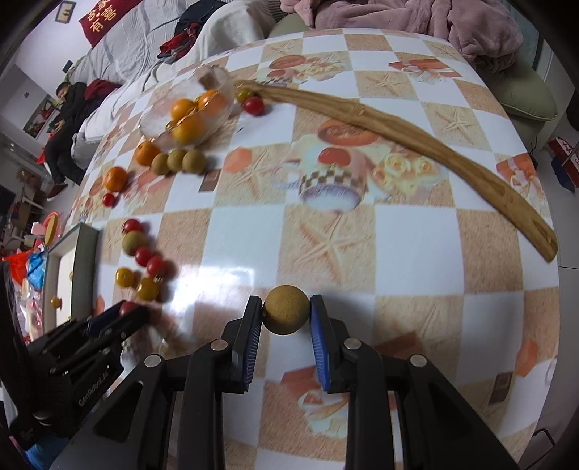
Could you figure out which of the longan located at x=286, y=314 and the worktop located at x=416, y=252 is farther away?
the worktop

